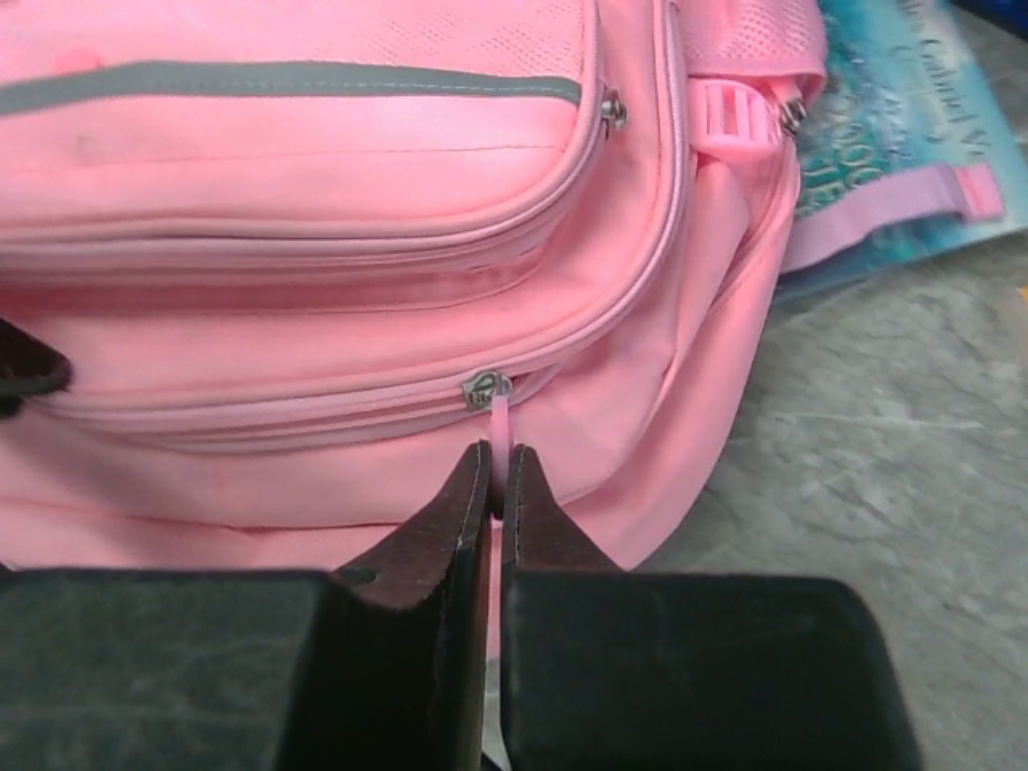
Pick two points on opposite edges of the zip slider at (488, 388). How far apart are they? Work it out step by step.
Physical size ~ 1.3 cm
Edges: (464, 401), (510, 378)
Size in pixels = sqrt((510 - 464)**2 + (401 - 378)**2) = 51 px
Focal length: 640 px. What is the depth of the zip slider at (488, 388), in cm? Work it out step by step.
Distance from the camera = focal length * physical size / size in pixels = 640 * 1.3 / 51 = 16.3 cm
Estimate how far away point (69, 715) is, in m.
0.030
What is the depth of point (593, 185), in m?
0.170
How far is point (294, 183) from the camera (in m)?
0.154
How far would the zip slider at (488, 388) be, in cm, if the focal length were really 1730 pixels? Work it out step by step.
Distance from the camera = focal length * physical size / size in pixels = 1730 * 1.3 / 51 = 44.1 cm
